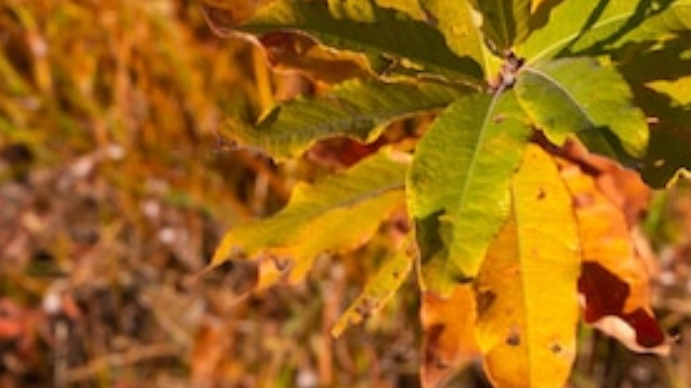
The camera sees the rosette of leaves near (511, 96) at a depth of 57.8 cm.
